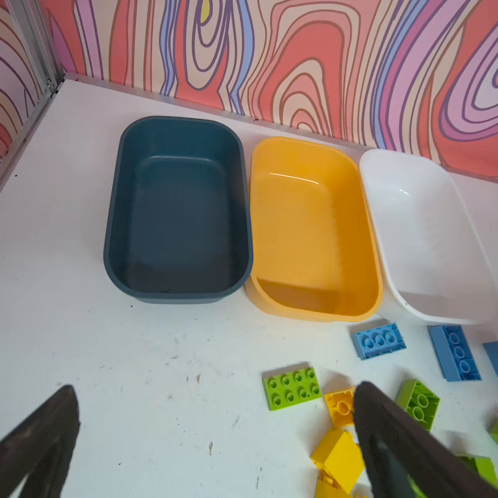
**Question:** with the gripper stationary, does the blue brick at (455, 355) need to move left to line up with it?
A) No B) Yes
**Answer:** B

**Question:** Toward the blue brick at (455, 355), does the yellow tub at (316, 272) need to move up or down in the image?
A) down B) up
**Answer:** A

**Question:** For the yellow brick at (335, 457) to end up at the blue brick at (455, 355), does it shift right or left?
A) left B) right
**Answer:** B

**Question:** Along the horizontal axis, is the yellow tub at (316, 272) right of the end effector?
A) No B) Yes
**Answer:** B

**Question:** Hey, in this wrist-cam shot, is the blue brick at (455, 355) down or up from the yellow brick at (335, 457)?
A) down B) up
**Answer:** B

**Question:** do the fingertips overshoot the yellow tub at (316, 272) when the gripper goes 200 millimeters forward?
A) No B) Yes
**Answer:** A

